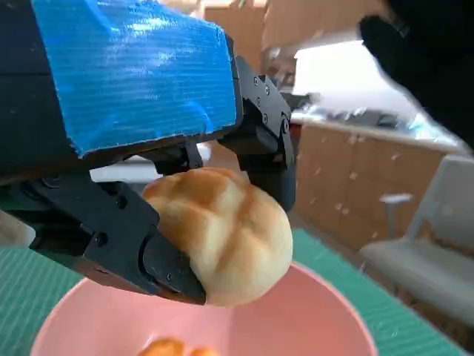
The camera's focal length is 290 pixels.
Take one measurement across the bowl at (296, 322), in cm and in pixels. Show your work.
True size ≈ 19.8 cm
Edges: (52, 309), (355, 309)
Size in pixels = 355 − 52 = 303 px
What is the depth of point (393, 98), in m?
2.09
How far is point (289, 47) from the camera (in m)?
2.97
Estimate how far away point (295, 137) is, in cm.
263.2
